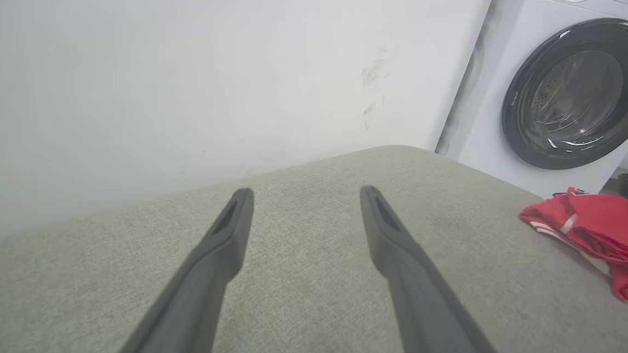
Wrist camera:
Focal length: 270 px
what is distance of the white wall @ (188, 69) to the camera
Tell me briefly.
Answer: About 40.2 cm.
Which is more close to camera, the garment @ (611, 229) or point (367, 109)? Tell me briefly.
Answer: It's the garment @ (611, 229).
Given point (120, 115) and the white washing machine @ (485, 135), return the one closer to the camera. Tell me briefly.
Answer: point (120, 115)
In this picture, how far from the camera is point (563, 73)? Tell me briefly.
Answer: 82.5 cm.
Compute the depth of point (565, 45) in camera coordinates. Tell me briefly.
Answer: About 74.7 cm from the camera.
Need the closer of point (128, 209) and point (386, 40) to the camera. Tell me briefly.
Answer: The nearer one is point (128, 209).
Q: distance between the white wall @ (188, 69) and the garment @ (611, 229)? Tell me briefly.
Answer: Somewhere around 56.0 cm.
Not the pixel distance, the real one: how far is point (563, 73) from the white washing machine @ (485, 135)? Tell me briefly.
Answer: I get 29.6 cm.
